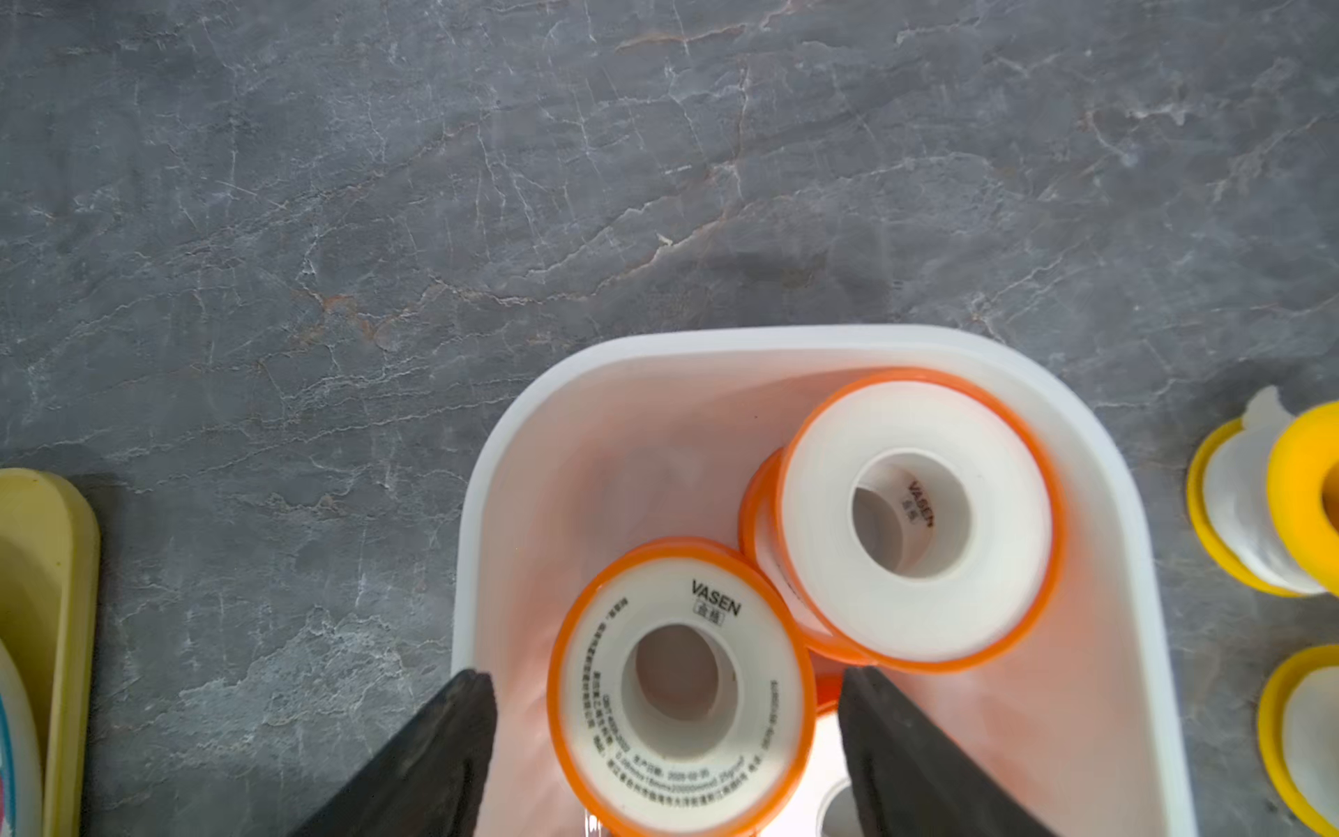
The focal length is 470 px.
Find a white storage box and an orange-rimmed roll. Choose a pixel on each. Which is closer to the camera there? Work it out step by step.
White storage box: at (621, 457), depth ≈ 17.8 cm
Orange-rimmed roll: at (676, 699), depth ≈ 13.1 cm
Depths: 13.1 < 17.8
Closer to the camera: orange-rimmed roll
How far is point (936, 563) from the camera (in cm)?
12.7
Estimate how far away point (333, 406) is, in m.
0.203
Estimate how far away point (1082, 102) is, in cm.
18.8
